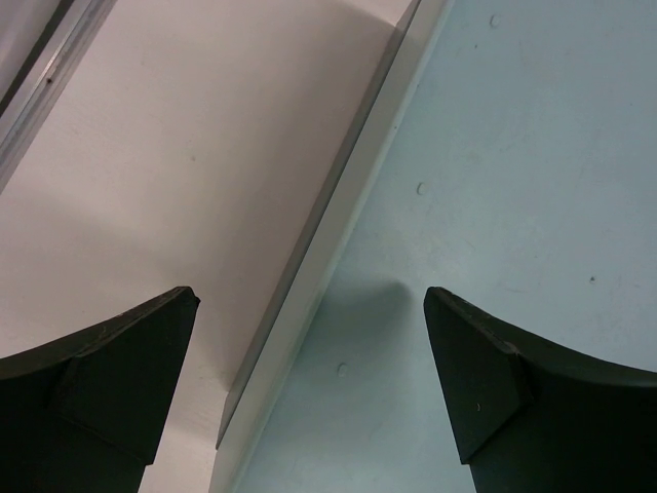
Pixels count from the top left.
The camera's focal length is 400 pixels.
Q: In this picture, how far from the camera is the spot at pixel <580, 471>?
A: 6.7 cm.
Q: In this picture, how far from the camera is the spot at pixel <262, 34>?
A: 31.2 cm.
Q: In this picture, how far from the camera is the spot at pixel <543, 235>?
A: 17.5 cm.
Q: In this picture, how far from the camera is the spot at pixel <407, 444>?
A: 16.5 cm.
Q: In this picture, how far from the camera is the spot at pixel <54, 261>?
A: 28.9 cm.
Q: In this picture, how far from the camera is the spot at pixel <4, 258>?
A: 28.3 cm.
